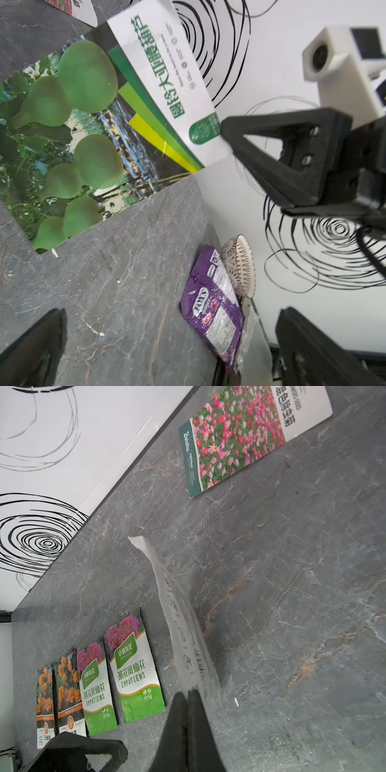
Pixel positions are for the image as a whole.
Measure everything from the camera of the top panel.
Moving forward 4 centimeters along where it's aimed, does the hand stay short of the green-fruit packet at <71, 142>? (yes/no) Yes
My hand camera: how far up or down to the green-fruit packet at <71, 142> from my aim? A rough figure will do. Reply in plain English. 4 centimeters up in the wrist view.
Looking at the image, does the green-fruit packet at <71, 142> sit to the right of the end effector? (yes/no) No
